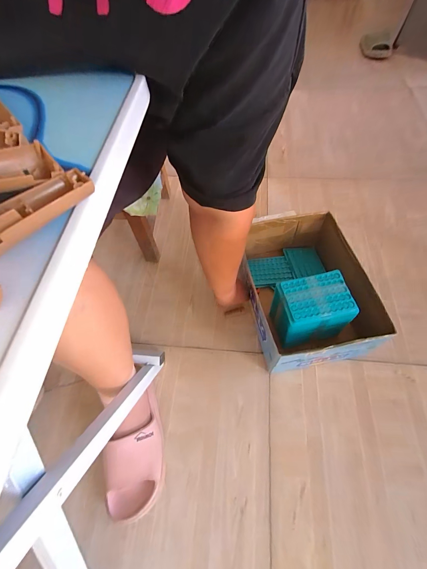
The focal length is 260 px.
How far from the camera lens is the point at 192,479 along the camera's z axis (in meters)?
0.479

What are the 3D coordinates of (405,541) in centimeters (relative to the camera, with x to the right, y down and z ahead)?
(31.0, 41.6, 42.6)

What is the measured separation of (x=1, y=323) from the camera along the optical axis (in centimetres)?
8.8

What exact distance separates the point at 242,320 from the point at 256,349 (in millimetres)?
77

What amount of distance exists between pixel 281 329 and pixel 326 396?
0.559 ft

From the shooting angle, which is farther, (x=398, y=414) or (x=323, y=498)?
(x=398, y=414)

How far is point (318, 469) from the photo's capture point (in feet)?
1.578

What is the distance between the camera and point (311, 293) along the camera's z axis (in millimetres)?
499

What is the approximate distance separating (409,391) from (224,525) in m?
0.436

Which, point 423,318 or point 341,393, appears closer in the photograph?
point 341,393

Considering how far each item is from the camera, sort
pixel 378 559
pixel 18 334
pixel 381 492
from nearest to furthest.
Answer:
pixel 18 334 < pixel 378 559 < pixel 381 492

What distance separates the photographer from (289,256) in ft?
2.247

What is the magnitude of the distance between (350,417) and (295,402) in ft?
0.348

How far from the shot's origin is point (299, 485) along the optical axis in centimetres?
47.3

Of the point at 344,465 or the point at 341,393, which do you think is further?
the point at 341,393

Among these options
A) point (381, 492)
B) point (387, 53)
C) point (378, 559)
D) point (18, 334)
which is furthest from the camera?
point (387, 53)

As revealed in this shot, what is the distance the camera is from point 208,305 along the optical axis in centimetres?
65.4

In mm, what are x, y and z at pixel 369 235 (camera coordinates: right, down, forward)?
(438, -138, 740)

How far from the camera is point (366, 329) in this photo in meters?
0.522

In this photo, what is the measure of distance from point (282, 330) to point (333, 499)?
0.298 metres

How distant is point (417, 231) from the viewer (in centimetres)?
79.9

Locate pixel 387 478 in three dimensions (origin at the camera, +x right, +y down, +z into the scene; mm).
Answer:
(312, 347, 472)
